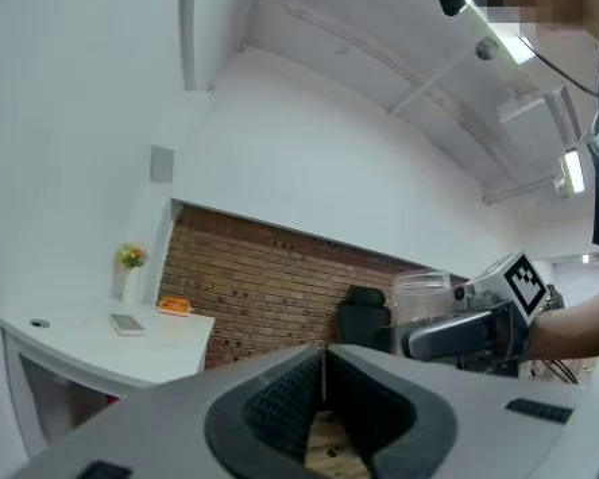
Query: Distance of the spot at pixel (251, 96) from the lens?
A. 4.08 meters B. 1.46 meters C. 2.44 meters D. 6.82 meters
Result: B
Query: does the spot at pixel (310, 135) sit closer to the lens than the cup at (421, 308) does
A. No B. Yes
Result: A
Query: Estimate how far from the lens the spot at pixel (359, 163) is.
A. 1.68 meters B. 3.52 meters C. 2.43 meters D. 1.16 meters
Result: A
